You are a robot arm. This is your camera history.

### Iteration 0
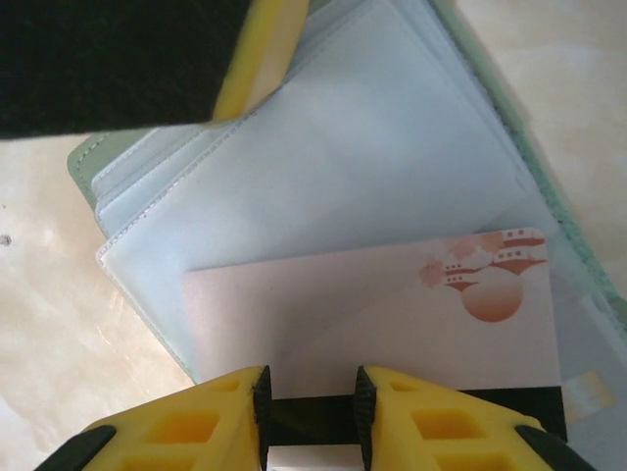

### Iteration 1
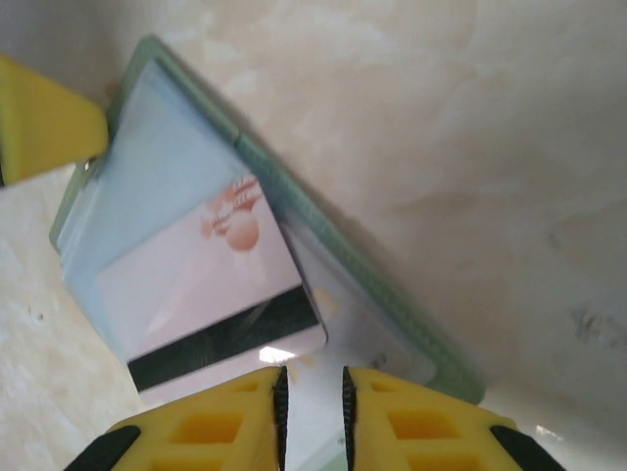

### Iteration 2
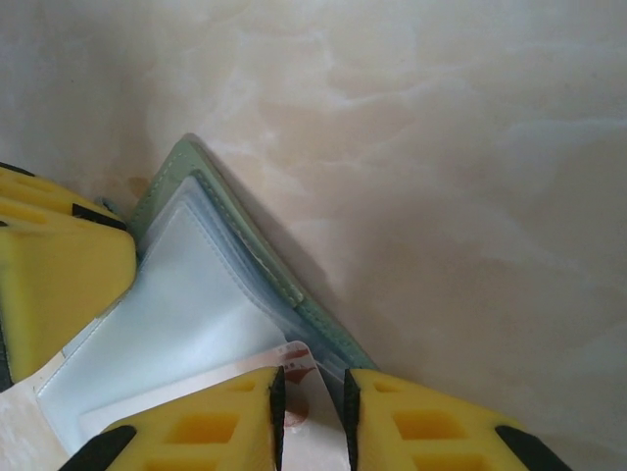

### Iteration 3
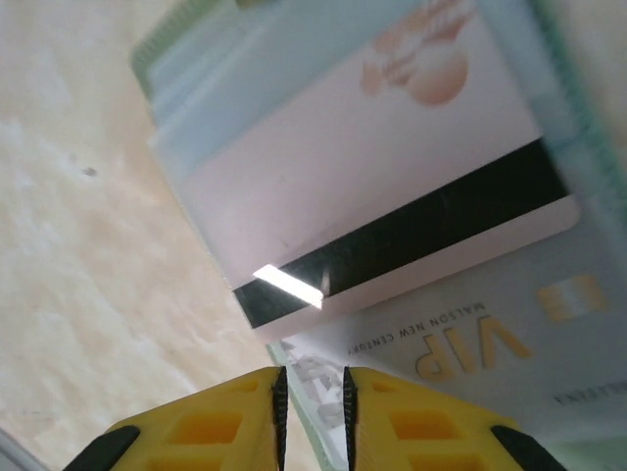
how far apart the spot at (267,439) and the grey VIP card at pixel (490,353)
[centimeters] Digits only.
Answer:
6.3
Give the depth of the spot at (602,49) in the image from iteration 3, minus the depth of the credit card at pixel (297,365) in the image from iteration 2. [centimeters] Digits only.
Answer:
-2.5
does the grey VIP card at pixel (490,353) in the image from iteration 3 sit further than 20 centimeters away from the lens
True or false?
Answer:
False.
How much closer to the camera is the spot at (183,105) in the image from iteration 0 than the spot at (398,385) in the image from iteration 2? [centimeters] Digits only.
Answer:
3.0
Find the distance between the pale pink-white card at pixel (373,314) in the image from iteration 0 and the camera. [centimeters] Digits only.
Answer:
9.4
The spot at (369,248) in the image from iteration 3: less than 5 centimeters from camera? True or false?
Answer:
False.
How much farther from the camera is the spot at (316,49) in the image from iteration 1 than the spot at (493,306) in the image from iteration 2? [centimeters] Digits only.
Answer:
2.9
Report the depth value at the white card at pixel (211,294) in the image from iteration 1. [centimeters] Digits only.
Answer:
12.7
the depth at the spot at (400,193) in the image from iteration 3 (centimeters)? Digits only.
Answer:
10.1
